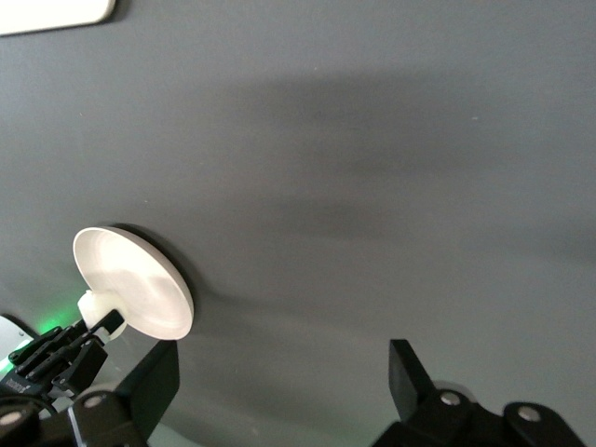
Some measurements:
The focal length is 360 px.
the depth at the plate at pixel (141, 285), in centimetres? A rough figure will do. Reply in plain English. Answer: Looking through the camera, the plate at pixel (141, 285) is about 52 cm away.
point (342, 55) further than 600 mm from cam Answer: nope
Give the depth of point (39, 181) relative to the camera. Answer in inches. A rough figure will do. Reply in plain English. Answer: Seen from the camera, point (39, 181) lies at a depth of 19 in.
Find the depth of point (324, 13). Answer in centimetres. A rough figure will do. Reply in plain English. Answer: The distance from the camera to point (324, 13) is 24 cm.
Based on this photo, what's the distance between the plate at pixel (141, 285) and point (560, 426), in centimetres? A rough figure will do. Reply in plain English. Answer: The plate at pixel (141, 285) and point (560, 426) are 52 cm apart.
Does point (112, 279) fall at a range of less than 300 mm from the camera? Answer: nope
